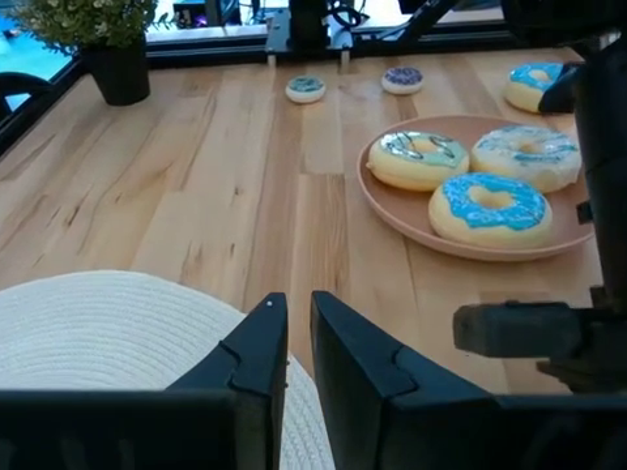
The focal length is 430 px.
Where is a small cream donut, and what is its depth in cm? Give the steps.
Pixel: (414, 158)
Edges: (368, 156), (468, 165)
Size in the image = sqrt((468 - 368)^2 + (165 - 156)^2) = 100 px
Actual size: about 8.0 cm
Depth = focal length * actual size / size in the image = 430 * 8.0 / 100 = 34.4 cm
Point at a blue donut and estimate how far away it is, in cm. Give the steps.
Pixel: (519, 216)
Edges: (446, 198), (545, 204)
Size in the image = sqrt((545 - 446)^2 + (204 - 198)^2) = 99 px
Actual size: about 6.6 cm
Depth = focal length * actual size / size in the image = 430 * 6.6 / 99 = 28.7 cm
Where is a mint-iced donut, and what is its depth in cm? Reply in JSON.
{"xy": [534, 77], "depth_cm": 44.7}
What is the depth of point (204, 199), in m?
0.401
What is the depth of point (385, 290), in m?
0.300
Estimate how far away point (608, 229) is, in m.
0.174
